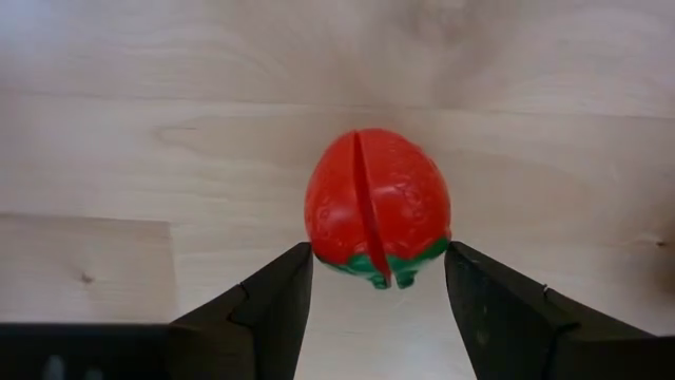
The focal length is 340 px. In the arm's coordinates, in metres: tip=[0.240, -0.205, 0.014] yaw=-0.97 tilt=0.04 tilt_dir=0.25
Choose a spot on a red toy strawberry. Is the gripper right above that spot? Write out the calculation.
Red toy strawberry: at (375, 200)
Spot straight below the gripper: (372, 252)
Error right in the picture: about -0.001 m
Error up in the picture: about 0.023 m
Picture right, in the arm's axes = (cos(yaw), sin(yaw)) = (cos(-0.97), sin(-0.97)) = (0.565, -0.825)
Picture up, in the arm's axes = (-sin(yaw), cos(yaw)) = (0.825, 0.565)
Move = error right * picture right + error up * picture up = -0.001 * (0.565, -0.825) + 0.023 * (0.825, 0.565) = (0.018, 0.014) m
Goal = tip + move = (0.240, -0.205) + (0.018, 0.014) = (0.258, -0.191) m
Distance to move = sqrt(0.018^2 + 0.014^2) = 0.023 m
Lined up (within 0.02 m)? 0.023 >= 0.02, so no
